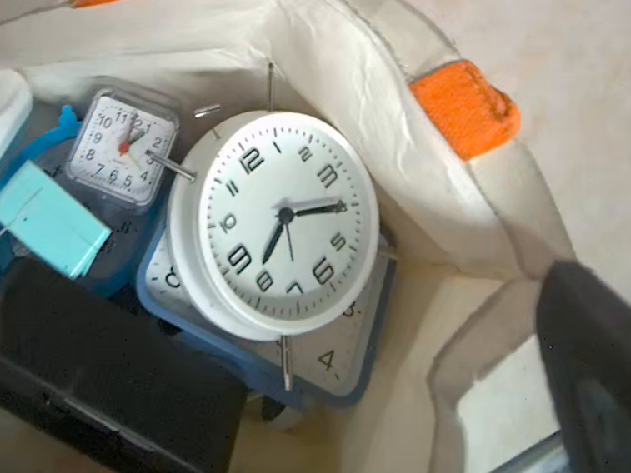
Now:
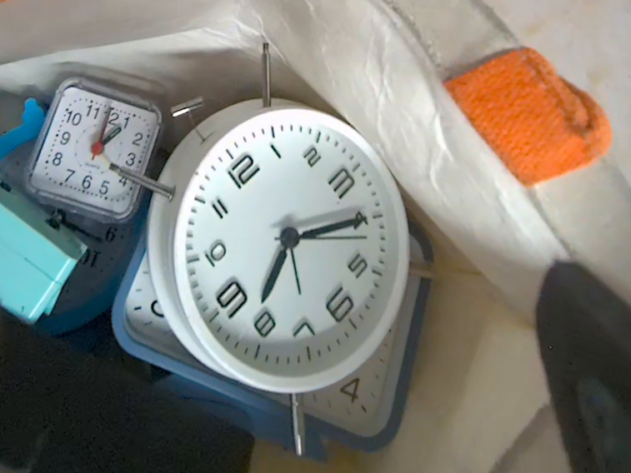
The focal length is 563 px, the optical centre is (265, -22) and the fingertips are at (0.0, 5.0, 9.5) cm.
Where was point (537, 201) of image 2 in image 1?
[472, 173]
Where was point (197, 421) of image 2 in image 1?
[204, 368]
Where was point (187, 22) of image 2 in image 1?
[212, 42]
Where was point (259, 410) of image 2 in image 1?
[251, 365]
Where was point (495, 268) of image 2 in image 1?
[441, 231]
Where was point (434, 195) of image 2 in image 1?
[399, 176]
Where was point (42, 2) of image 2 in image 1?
[126, 10]
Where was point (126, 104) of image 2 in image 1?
[148, 113]
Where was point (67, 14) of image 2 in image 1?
[136, 23]
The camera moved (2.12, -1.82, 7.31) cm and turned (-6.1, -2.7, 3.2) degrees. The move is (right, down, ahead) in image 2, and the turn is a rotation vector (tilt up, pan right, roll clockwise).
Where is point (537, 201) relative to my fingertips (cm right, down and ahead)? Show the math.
Same point in image 1: (472, 173)
Lens distortion: small
Corrected for the turn = (472, 173) rotated by (6.1, 2.7, -3.2) degrees = (505, 99)
Shift in y = 99 - 201 = -102 px
Pixels from centre = 99 - (-22) = 121 px
Depth = (focal length * move down - pixels from centre * move ahead) / shift = (563 * (-1.82) - 121 * 7.31) / (-102) = (-1024.66 - 884.51) / (-102) = -1909.17 / (-102) = 18.7 cm
Right of the camera ~ 9.0 cm
Down from the camera ~ 6.9 cm
Offset = (right, down, depth) - fingertips = (9.0, 6.9, 18.7) - (0.0, 5.0, 9.5) = (9.0, 1.9, 9.2) cm
Between the fingers? no
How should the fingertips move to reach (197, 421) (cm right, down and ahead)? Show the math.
Same point in image 1: (204, 368)
Lens distortion: small
Corrected for the turn = (204, 368) rotated by (6.1, 2.7, -3.2) degrees = (253, 286)
Shift in y = 286 - 421 = -135 px
Pixels from centre = 286 - (-22) = 308 px
Depth = (focal length * move down - pixels from centre * move ahead) / shift = (563 * (-1.82) - 308 * 7.31) / (-135) = (-1024.66 - 2251.48) / (-135) = -3276.14 / (-135) = 24.3 cm
Right of the camera ~ -2.9 cm
Down from the camera ~ 18.0 cm
Offset = (right, down, depth) - fingertips = (-2.9, 18.0, 24.3) - (0.0, 5.0, 9.5) = (-2.9, 13.0, 14.8) cm
Between the fingers? no
